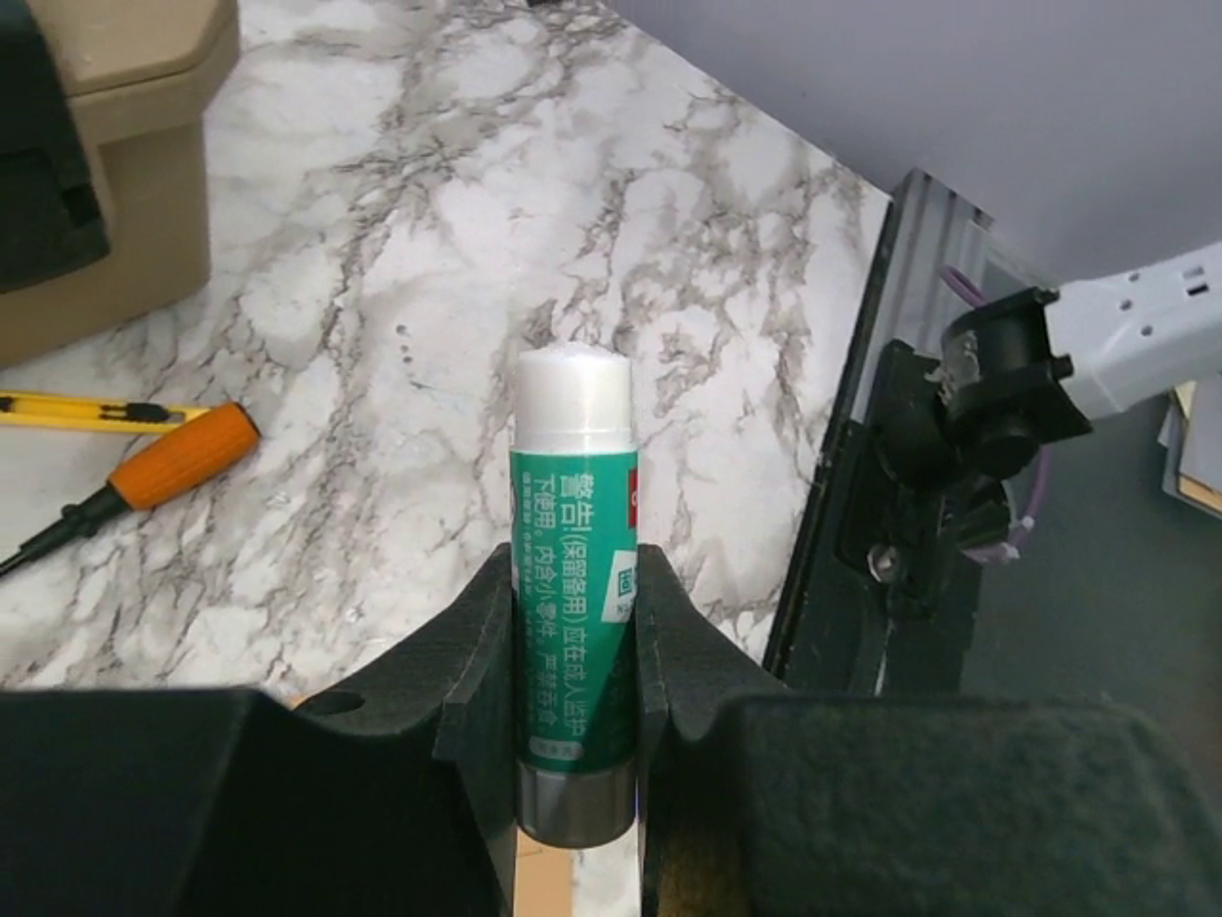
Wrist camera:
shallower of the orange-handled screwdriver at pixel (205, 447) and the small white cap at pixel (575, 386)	small white cap
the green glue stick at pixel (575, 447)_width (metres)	0.018
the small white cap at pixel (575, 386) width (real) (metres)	0.017
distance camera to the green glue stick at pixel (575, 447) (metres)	0.105
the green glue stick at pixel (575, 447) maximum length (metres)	0.074
